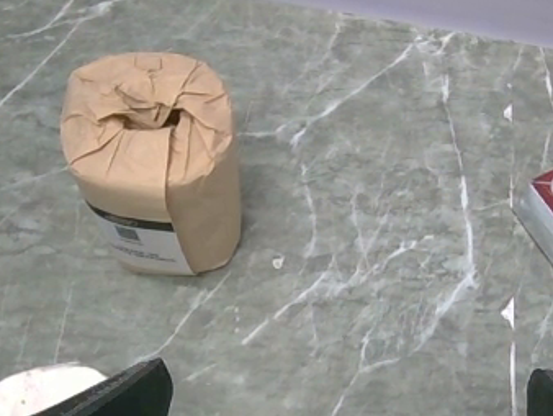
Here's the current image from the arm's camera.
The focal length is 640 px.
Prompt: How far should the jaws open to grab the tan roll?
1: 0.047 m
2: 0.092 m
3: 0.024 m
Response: 2: 0.092 m

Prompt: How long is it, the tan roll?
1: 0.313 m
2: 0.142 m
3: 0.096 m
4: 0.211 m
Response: 2: 0.142 m

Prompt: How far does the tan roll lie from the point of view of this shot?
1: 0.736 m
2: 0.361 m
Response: 2: 0.361 m

